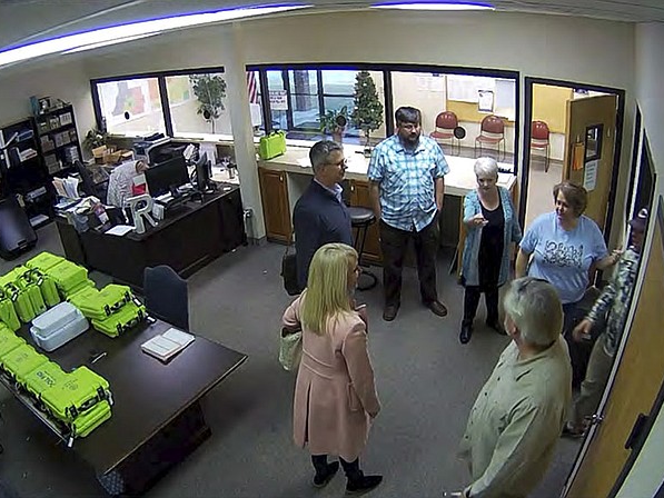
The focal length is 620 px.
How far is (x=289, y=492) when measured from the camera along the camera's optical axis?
389 centimetres

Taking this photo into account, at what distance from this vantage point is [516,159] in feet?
19.5

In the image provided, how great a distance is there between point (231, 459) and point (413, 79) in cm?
558

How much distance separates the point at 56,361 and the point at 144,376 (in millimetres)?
707

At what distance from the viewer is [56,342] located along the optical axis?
4.29 m

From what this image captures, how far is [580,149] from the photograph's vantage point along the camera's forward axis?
515 cm

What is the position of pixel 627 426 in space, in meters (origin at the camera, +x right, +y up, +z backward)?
(1.10, -0.66, -2.34)

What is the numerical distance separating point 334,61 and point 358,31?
1.36 ft

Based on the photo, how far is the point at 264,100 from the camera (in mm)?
7353

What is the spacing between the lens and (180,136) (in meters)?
8.59

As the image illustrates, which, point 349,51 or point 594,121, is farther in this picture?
point 349,51

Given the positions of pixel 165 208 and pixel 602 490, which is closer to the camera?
pixel 602 490

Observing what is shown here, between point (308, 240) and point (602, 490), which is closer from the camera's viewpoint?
point (602, 490)

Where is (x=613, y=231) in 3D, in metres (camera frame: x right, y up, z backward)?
(2.39, 0.15, -5.36)

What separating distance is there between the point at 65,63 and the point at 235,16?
293 inches

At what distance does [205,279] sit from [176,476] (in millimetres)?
2857

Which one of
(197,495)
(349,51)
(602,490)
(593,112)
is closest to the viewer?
(602,490)

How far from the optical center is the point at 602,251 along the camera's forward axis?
3.89 metres

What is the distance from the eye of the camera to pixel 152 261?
20.8ft

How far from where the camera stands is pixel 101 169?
886cm

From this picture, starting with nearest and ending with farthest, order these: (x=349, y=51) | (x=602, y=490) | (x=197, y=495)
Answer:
(x=602, y=490) < (x=197, y=495) < (x=349, y=51)

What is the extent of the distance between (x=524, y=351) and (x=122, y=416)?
2370mm

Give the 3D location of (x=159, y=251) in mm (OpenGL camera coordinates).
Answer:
(-1792, -29, -6404)
